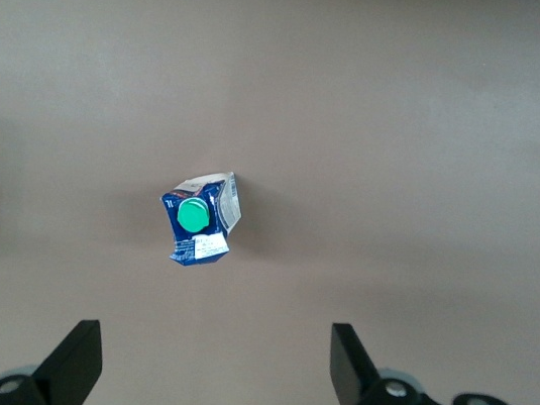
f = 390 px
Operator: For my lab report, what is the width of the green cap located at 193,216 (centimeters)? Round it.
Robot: 3 cm
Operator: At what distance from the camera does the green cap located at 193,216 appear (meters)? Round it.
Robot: 0.41 m
